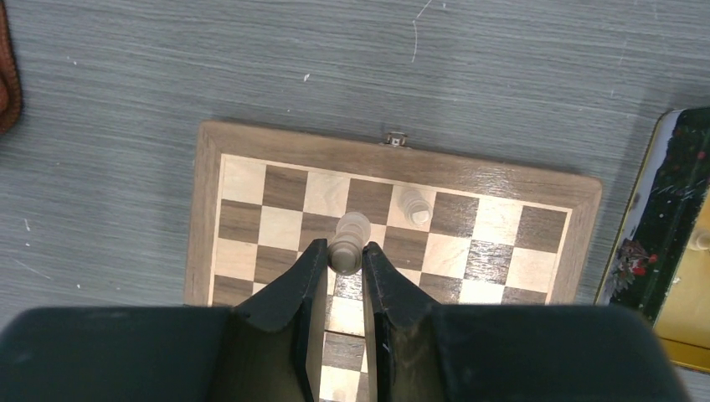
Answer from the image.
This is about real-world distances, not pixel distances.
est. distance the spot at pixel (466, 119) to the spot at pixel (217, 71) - 0.19 m
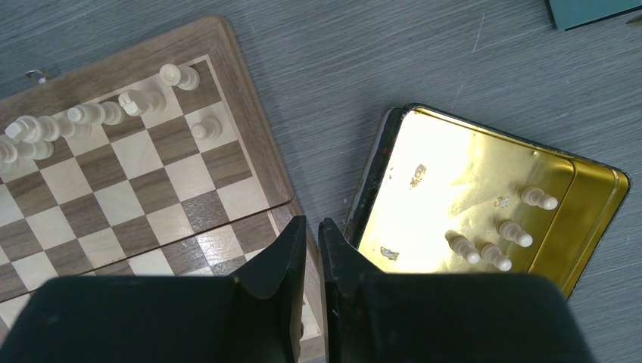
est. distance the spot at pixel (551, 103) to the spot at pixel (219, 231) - 0.29 m
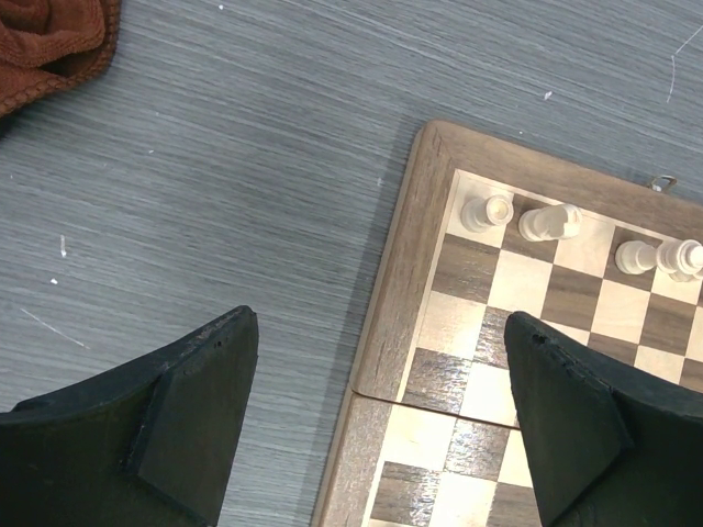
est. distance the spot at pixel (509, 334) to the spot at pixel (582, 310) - 0.13 m
